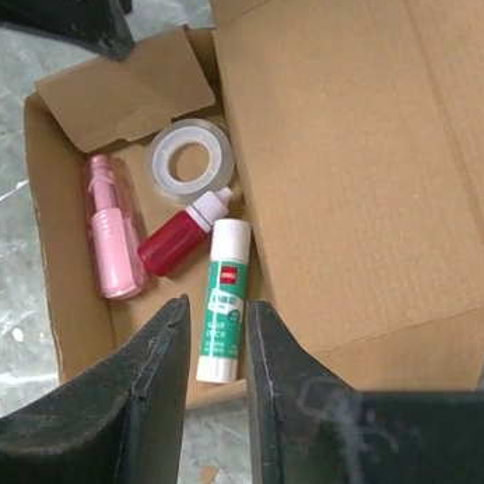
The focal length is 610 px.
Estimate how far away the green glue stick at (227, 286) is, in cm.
29.8
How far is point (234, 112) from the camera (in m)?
0.290
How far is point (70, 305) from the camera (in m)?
0.303
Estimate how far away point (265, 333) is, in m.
0.114
